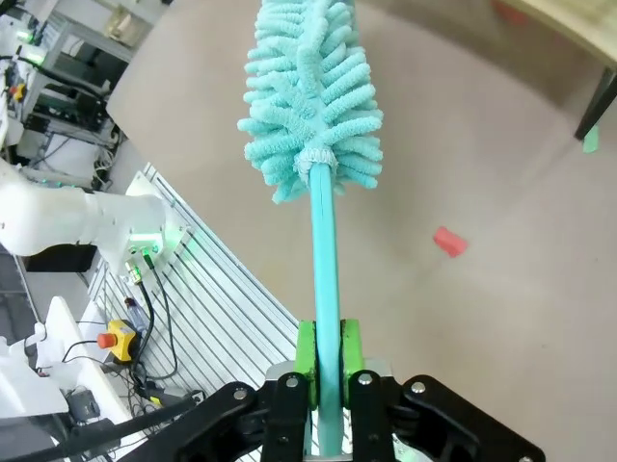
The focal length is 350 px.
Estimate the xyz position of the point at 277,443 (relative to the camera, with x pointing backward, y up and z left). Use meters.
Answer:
(-0.077, -0.050, 0.005)

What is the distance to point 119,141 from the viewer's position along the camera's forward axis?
209.0 cm

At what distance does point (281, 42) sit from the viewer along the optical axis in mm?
155

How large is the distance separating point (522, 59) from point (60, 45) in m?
2.030

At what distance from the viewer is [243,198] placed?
0.521 meters

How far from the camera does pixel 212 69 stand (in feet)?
1.875

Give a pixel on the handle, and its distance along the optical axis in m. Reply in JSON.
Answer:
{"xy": [327, 279], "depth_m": 0.131}

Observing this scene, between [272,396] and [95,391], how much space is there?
0.888m

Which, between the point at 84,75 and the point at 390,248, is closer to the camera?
the point at 390,248

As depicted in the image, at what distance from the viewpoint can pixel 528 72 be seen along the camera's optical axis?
12.37 inches

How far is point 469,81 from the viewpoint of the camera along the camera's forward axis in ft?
1.163

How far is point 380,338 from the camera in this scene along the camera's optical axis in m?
0.405

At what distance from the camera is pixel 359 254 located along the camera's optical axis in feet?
1.391

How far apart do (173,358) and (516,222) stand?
744 millimetres

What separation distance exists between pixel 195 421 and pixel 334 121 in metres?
0.131

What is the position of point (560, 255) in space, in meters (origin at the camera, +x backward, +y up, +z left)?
(-0.299, -0.016, -0.277)

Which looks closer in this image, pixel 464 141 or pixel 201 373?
pixel 464 141

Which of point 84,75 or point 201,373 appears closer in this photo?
point 201,373
